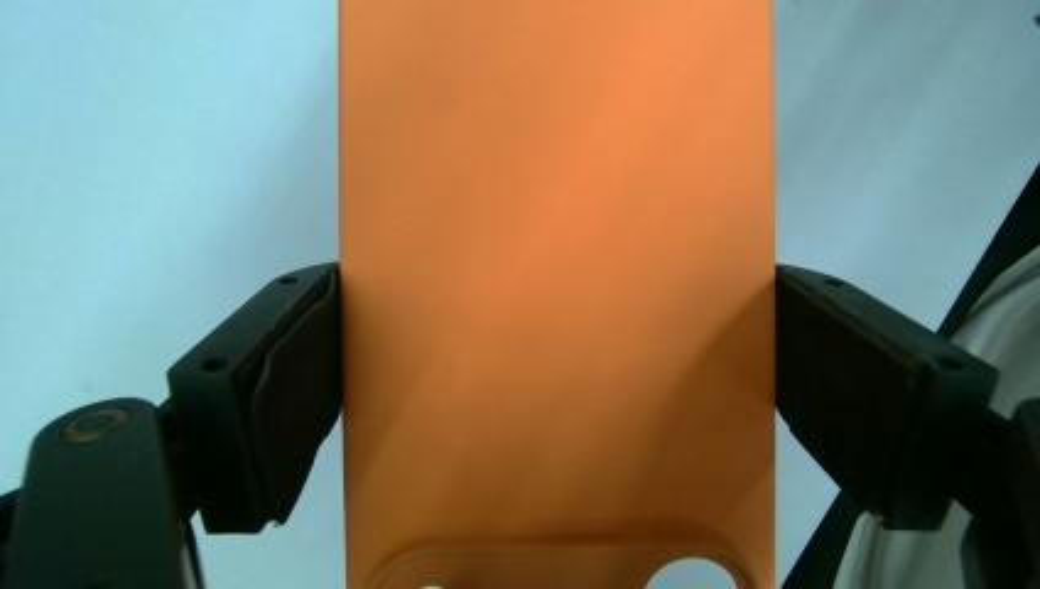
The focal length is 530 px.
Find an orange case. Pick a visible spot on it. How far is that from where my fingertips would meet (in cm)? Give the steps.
Where the fingertips would meet: at (567, 304), depth ≈ 11.2 cm
Orange case: at (558, 121), depth ≈ 8.4 cm
Forward = object depth − fingertip depth = 8.4 − 11.2 = -2.8 cm
Right of the fingertips ≈ -0.4 cm
Down from the fingertips ≈ -2.9 cm
Distance = √(forward² + right² + down²) = √((-2.8)² + (-0.4)² + (-2.9)²) = 4.1 cm
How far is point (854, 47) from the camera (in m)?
0.214
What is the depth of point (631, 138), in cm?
8.4
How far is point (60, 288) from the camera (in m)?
0.199
